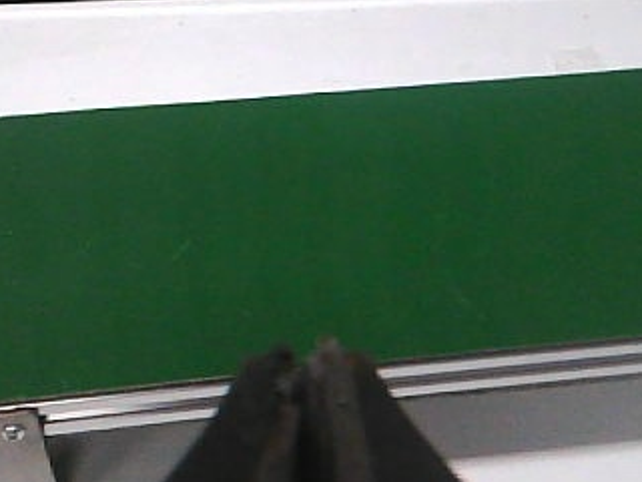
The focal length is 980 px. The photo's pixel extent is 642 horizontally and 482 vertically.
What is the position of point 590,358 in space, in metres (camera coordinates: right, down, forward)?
(0.096, 0.042, 0.357)

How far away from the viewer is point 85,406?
1.097 ft

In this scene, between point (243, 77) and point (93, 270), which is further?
point (243, 77)

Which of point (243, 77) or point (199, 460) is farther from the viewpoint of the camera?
point (243, 77)

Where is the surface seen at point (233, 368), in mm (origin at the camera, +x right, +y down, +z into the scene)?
(-30, 44, 343)

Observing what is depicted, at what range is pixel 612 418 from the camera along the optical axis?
1.361 feet

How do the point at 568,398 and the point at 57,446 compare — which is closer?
the point at 57,446

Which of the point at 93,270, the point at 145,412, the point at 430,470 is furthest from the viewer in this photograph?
the point at 93,270

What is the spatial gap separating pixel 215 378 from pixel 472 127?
0.17 metres

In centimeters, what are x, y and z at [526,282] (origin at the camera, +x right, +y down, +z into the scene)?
(7.7, 1.5, 37.1)

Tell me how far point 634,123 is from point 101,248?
236mm

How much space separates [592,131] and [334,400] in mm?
353

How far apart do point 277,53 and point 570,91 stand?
0.19m

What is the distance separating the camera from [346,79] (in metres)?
0.56

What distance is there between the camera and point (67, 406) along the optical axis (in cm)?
33.3

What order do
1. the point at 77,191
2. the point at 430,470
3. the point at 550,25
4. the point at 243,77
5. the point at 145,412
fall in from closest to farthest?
1. the point at 430,470
2. the point at 145,412
3. the point at 77,191
4. the point at 243,77
5. the point at 550,25

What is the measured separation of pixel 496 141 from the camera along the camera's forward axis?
16.70 inches

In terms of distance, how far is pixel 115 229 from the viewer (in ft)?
1.26

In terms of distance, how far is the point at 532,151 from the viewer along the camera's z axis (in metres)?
0.42

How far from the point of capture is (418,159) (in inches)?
16.34

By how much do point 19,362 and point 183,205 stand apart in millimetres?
91

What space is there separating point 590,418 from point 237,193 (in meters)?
0.17

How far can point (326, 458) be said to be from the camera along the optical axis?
10.0cm
